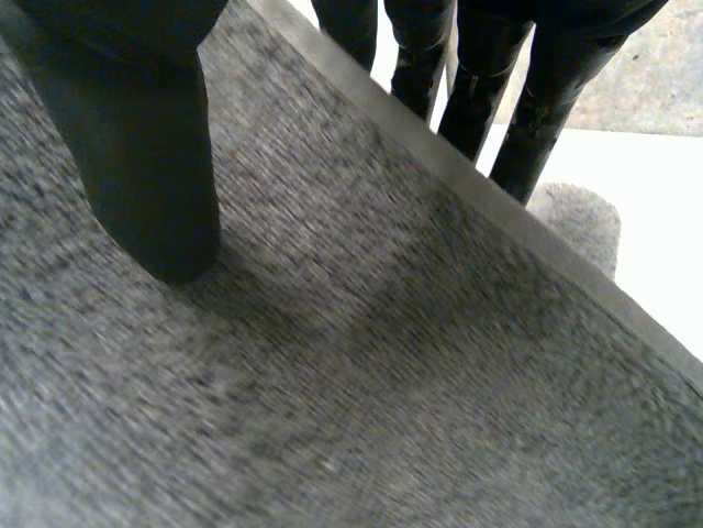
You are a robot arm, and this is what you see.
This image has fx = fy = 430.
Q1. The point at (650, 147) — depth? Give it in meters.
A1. 0.550 meters

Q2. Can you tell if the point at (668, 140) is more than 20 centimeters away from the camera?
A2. yes

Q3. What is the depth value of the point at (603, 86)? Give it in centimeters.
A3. 62.2 centimeters

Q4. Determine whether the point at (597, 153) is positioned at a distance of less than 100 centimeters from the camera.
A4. yes

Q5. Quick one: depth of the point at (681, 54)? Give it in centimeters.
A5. 53.0 centimeters

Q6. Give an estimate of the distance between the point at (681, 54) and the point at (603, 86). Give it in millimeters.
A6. 101 millimeters

